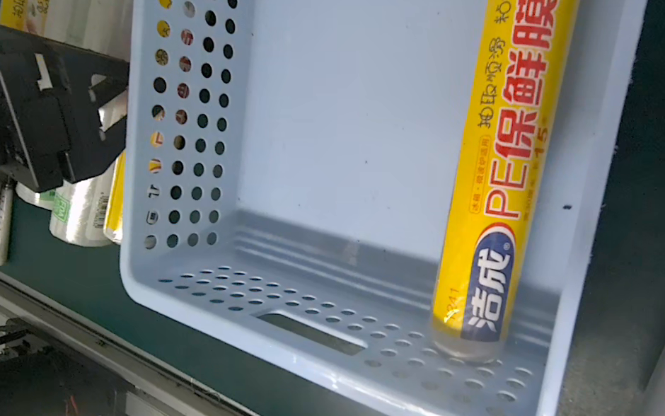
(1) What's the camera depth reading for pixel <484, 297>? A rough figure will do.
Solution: 216 mm
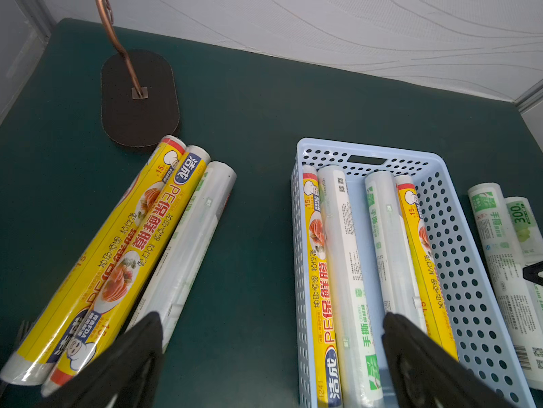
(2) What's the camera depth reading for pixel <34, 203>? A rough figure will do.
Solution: 326 mm
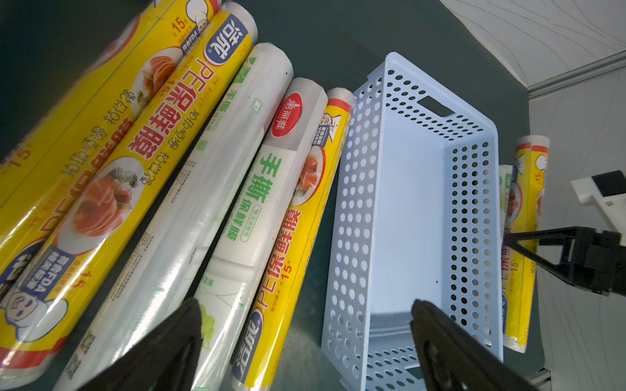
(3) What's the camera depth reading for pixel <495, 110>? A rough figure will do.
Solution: 550 mm
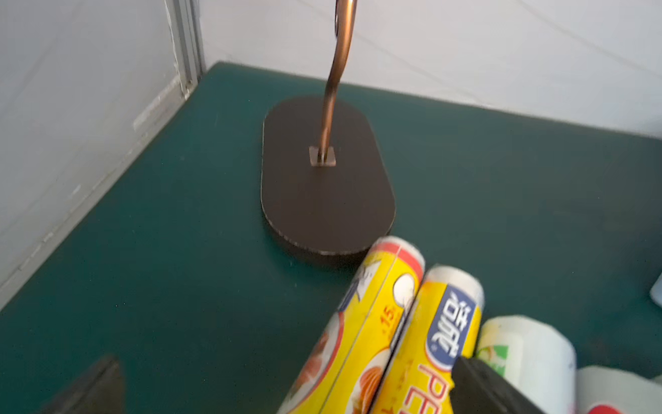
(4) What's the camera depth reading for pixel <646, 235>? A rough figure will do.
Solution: 347 mm
